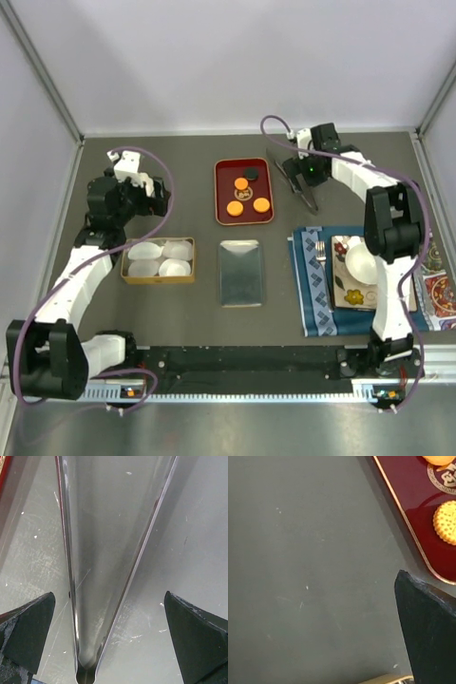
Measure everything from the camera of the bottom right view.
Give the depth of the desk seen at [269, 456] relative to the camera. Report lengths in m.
0.370 metres.
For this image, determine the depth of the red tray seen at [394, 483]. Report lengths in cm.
38.4 centimetres.
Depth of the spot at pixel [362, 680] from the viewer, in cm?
32.5 centimetres.
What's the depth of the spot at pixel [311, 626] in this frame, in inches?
13.0 inches.
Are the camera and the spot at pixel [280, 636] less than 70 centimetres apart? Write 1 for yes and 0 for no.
1
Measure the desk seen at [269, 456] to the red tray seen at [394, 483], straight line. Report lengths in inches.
5.5 inches.
